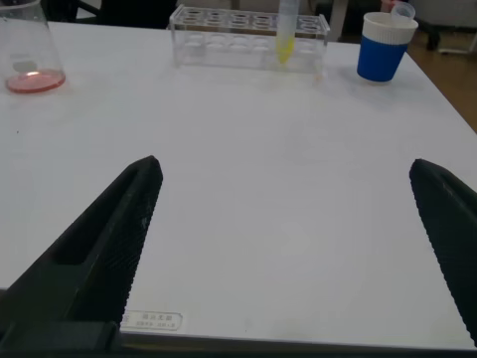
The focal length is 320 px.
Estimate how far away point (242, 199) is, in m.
0.313
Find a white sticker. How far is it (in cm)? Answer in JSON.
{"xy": [139, 319], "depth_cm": 22.1}
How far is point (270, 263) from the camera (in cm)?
26.3
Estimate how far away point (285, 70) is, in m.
0.528
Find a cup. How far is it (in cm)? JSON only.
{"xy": [389, 34], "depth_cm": 46.1}
